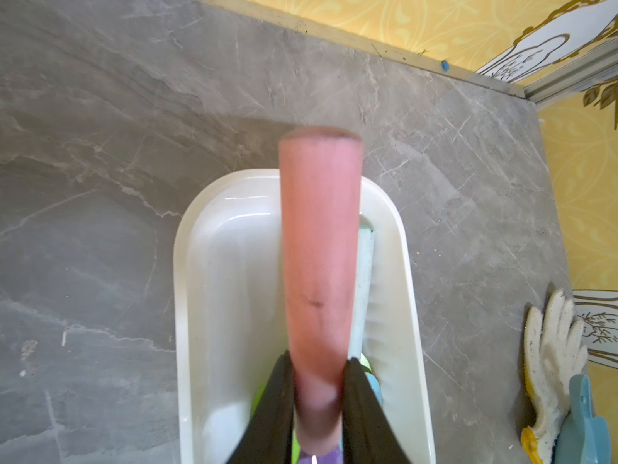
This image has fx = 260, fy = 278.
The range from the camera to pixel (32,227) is 6.4 inches.
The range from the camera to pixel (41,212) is 6.5 inches.
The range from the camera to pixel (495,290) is 13.8 inches.
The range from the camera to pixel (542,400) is 13.1 inches.
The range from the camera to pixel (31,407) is 6.1 inches.
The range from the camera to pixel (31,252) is 6.4 inches.
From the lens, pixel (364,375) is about 3.3 inches away.
